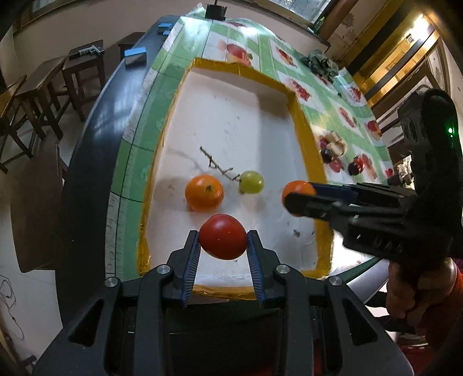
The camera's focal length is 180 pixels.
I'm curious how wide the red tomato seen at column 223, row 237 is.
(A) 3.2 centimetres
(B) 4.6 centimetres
(A) 3.2 centimetres

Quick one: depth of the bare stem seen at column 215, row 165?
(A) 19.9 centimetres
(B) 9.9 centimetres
(A) 19.9 centimetres

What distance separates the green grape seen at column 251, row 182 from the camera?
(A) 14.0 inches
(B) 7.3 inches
(B) 7.3 inches

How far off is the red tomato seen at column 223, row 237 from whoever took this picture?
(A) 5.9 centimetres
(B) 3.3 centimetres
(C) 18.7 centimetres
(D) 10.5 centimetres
(D) 10.5 centimetres

